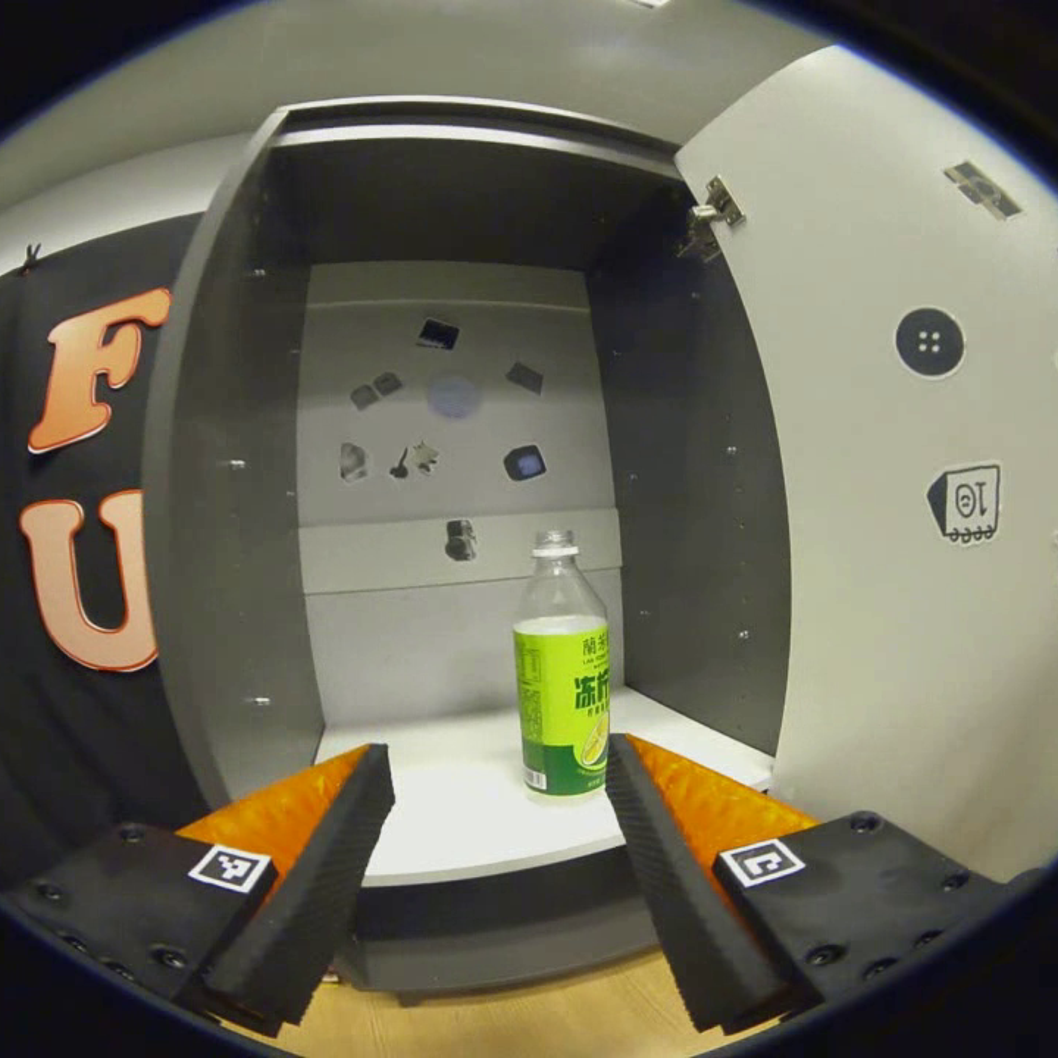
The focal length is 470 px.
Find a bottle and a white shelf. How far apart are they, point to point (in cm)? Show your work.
Bottle: pixel (563, 676), depth ≈ 27.5 cm
White shelf: pixel (454, 825), depth ≈ 25.8 cm
Difference across the image ≈ 14.1 cm
Depth difference = 27.5 - 25.8 = 1.7 cm
Straight-line distance = √(difference across the image² + depth difference²) = √(14.1² + 1.7²) = 14.2 cm
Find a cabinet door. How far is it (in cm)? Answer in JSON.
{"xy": [880, 485], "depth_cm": 18.8}
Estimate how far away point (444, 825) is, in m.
0.26
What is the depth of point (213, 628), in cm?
21.4
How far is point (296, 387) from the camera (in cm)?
45.3
